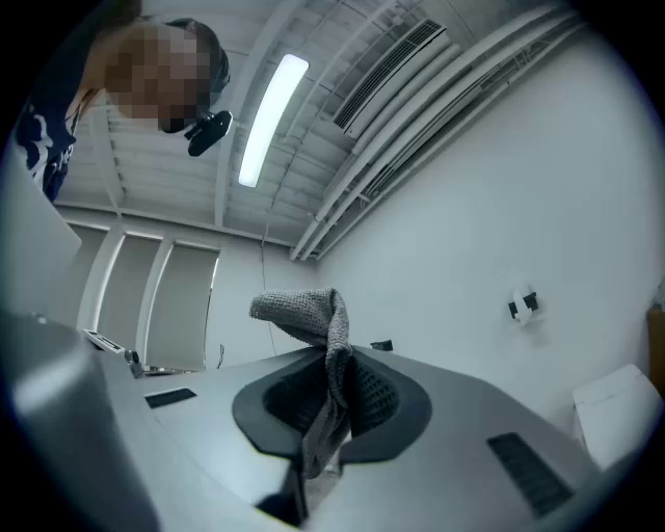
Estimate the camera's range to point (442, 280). around 44.2 inches
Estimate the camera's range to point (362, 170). around 63.0 inches
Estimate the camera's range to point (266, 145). around 43.8 inches
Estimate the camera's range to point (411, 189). around 57.6 inches
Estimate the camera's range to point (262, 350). around 71.5 inches
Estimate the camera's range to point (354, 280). around 78.6 inches
